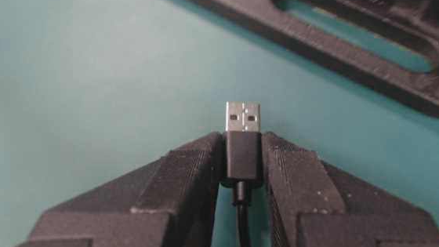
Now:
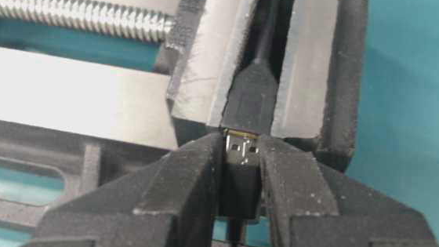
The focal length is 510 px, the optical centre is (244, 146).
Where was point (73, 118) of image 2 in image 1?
out of view
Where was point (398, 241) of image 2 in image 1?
on the gripper
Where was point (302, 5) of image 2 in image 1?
out of view
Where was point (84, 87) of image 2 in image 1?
out of view
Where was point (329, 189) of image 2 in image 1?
on the gripper
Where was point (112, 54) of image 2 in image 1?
out of view
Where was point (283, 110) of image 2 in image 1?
out of view
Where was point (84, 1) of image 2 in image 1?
out of view
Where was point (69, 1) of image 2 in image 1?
out of view
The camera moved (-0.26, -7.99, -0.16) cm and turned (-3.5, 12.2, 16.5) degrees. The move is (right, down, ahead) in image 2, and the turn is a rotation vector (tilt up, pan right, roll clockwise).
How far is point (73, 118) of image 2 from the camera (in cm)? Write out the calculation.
Same point in image 1: out of view, so can't triangulate
Estimated depth ≈ 16.3 cm
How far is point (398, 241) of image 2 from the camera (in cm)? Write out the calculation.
Same point in image 1: it moves with the camera, so can't triangulate
Estimated depth ≈ 8.0 cm
